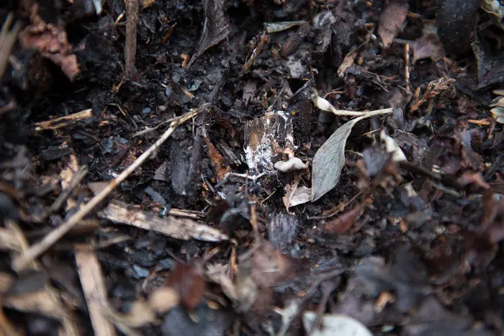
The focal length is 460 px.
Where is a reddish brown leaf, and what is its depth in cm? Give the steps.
Position in the image: (50, 43)
Endpoints: (29, 18), (78, 73)
Apparent span = sqrt((78 - 29)^2 + (73 - 18)^2) = 74 px
Actual span: about 3.3 cm
Depth = focal length * actual span / apparent span = 460 * 3.3 / 74 = 20.5 cm
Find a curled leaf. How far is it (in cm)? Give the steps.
Position in the image: (333, 157)
Endpoints: (312, 201), (363, 112)
Apparent span = sqrt((363 - 312)^2 + (201 - 112)^2) = 103 px
Actual span: about 5.1 cm
Depth = focal length * actual span / apparent span = 460 * 5.1 / 103 = 22.8 cm
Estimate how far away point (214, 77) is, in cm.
24.9
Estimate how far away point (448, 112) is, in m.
0.254
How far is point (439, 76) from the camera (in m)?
0.260
